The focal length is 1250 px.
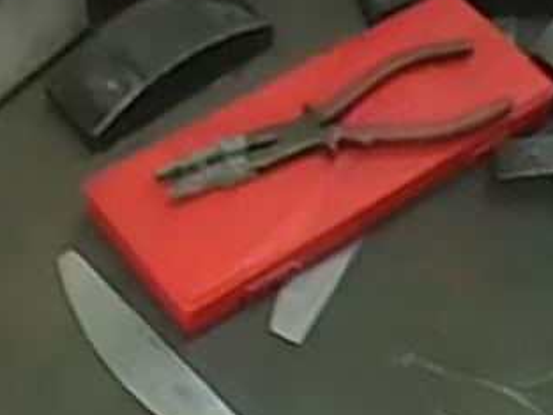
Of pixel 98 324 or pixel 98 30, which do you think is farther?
pixel 98 30

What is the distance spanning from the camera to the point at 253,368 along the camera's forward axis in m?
0.612

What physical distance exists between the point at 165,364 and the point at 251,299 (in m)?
0.056

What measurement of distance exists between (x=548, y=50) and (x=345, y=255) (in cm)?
16.9

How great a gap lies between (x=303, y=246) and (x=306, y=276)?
0.052 feet

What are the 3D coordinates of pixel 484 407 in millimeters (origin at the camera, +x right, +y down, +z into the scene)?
(101, 97, 606)

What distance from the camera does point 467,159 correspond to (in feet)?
2.198

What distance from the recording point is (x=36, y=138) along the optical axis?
68.7 centimetres

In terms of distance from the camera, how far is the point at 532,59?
0.699 meters

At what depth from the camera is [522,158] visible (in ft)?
2.204

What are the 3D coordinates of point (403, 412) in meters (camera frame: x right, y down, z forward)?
(0.062, 0.100, 0.607)

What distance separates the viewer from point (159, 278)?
24.07 inches

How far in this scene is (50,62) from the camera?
2.312 feet

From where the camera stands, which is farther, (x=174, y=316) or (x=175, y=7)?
(x=175, y=7)

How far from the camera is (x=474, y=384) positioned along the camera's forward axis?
614mm

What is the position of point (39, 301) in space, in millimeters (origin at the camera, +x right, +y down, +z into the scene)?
(-121, 48, 636)

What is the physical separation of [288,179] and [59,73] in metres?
0.155

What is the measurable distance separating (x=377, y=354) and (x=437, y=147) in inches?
4.66

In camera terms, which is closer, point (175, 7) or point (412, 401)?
point (412, 401)

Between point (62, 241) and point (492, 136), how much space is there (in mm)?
235

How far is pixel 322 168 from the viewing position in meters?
0.643
